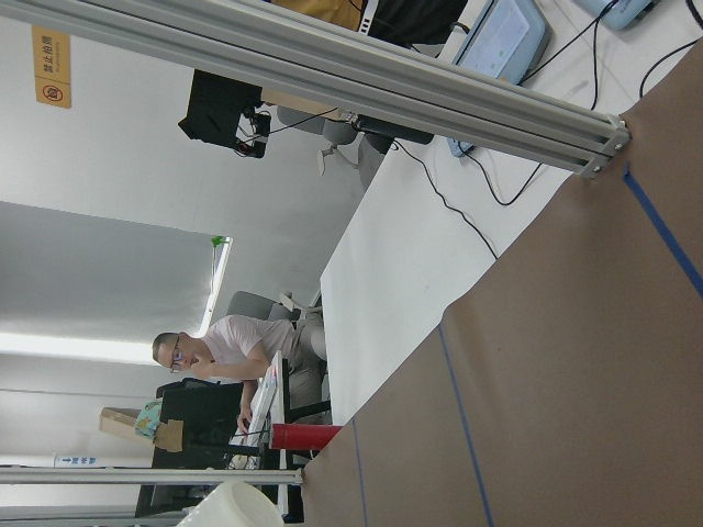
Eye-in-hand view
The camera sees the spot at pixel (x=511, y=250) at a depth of 70.3 cm.
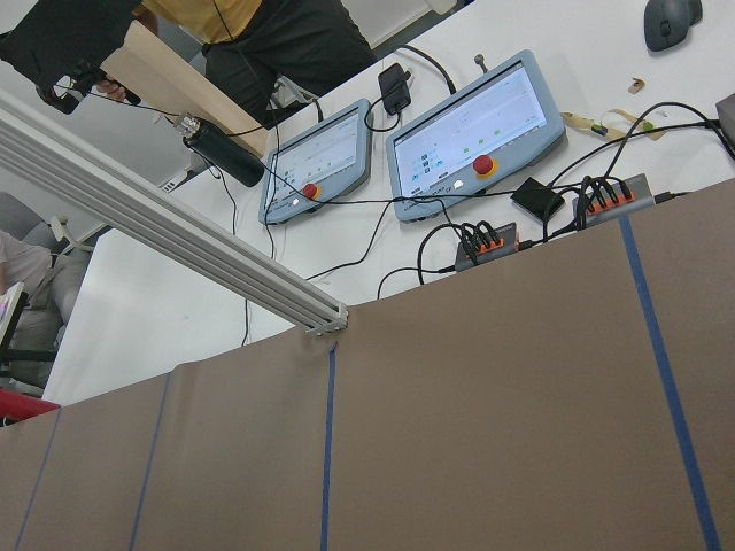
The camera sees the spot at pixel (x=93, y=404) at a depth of 109.5 cm.
